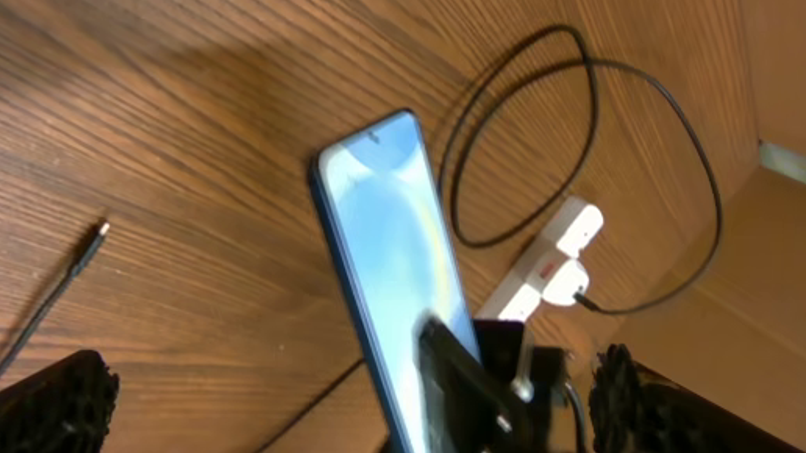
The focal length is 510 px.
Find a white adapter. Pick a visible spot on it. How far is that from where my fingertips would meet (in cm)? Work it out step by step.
Where the fingertips would meet: pixel (355, 380), depth ≈ 9.5 cm
White adapter: pixel (549, 277), depth ≈ 49.5 cm
Ahead = object depth - fingertip depth = 49.5 - 9.5 = 40.0 cm
Right of the fingertips ≈ 18.5 cm
Down from the fingertips ≈ 4.1 cm
Total distance = sqrt(ahead^2 + right^2 + down^2) = sqrt(40.0^2 + 18.5^2 + 4.1^2) = 44.3 cm
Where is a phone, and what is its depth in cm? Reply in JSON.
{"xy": [370, 171], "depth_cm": 19.1}
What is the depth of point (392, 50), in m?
0.325
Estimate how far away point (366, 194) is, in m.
0.187
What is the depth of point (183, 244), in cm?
31.7
